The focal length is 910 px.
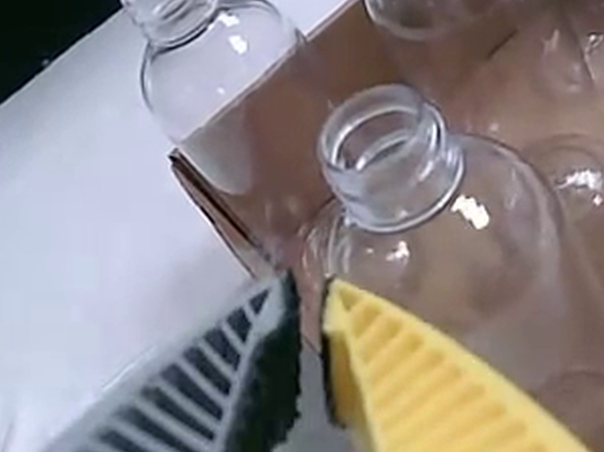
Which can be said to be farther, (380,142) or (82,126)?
(82,126)

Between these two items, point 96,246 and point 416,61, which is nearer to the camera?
point 416,61

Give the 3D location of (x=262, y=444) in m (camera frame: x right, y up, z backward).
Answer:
(-0.005, -0.026, -0.112)

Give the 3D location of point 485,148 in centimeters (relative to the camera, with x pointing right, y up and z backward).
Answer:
(3.4, 1.4, -16.6)

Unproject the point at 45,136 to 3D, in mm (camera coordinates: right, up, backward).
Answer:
(-124, 44, -450)

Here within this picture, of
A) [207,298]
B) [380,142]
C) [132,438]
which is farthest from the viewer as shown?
[207,298]

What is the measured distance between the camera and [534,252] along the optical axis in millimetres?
166

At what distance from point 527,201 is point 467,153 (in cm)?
1.5

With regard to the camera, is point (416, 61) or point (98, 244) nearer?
point (416, 61)

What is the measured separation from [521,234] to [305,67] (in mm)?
113

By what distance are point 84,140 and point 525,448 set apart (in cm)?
35.5

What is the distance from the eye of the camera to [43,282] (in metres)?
0.38

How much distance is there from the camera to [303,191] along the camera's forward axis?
0.29 m

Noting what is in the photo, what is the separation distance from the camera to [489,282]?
163 mm

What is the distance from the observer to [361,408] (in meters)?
0.12

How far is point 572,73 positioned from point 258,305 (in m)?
0.20

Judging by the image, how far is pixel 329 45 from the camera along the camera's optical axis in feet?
0.94

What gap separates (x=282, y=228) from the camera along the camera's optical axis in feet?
0.96

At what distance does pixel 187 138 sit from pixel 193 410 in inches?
6.00

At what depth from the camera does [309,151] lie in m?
0.28

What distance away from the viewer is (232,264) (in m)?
0.33

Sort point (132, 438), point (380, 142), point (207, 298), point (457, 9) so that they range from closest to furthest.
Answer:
1. point (132, 438)
2. point (380, 142)
3. point (457, 9)
4. point (207, 298)

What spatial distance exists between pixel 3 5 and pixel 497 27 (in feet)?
1.48
